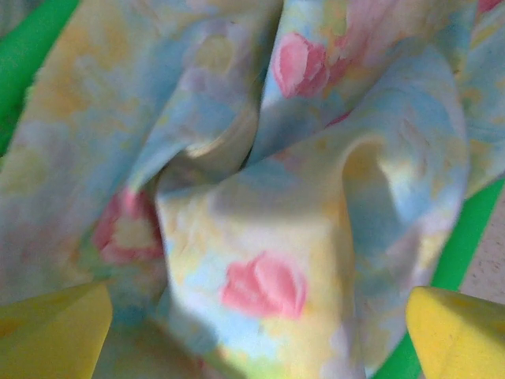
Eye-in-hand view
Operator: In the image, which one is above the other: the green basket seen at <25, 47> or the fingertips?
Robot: The green basket seen at <25, 47>
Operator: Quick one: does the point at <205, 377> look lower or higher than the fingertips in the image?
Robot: Lower
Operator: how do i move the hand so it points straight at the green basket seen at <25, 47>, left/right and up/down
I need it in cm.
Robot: 11.1 centimeters left, then 6.7 centimeters up
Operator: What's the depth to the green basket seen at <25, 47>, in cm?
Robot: About 14.5 centimeters
